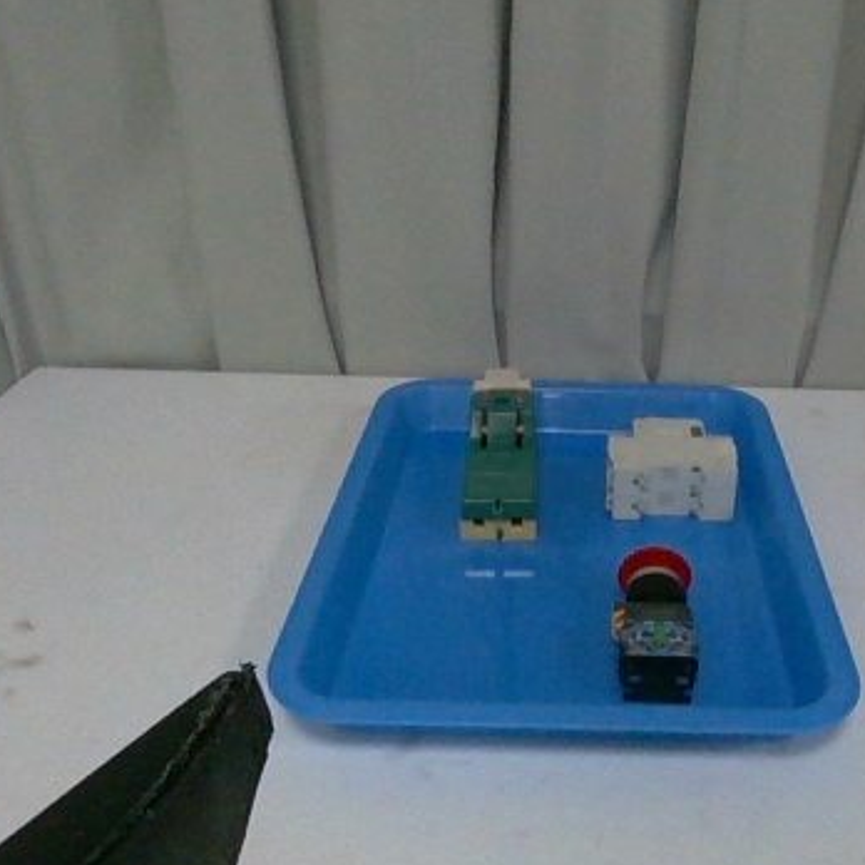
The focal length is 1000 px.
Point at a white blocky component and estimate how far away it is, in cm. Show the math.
Position in the image: (672, 468)
Edge pixels: (610, 467), (737, 470)
Size in the image = √((737 − 610)² + (470 − 467)²) = 127 px
Real size ≈ 7.4 cm
Depth = focal length × real size / size in the image = 1000 × 7.4 / 127 = 58.3 cm
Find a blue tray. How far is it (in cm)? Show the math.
Position in the image: (423, 630)
Edge pixels: (313, 554), (818, 563)
Size in the image = √((818 − 313)² + (563 − 554)²) = 505 px
Real size ≈ 25.9 cm
Depth = focal length × real size / size in the image = 1000 × 25.9 / 505 = 51.3 cm
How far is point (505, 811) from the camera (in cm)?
41.0
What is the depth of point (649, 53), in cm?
59.8
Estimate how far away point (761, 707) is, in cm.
46.4
